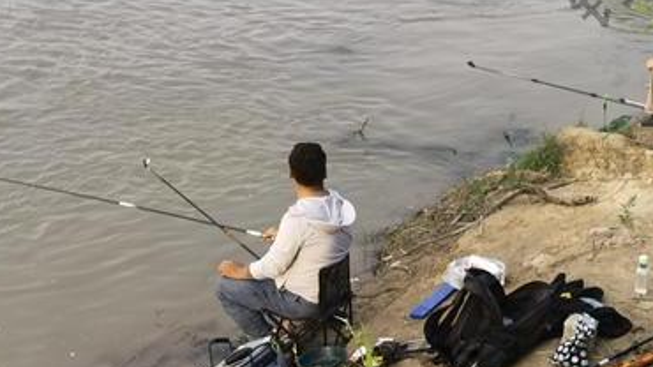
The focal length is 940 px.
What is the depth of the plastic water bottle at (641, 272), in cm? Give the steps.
Edges: (644, 253), (640, 297)
Real span ~ 27.7 cm
Apparent span = sqrt((644 - 640)**2 + (297 - 253)**2) = 44 px
Distance = focal length * real span / apparent span = 940 * 27.7 / 44 = 591.8 cm
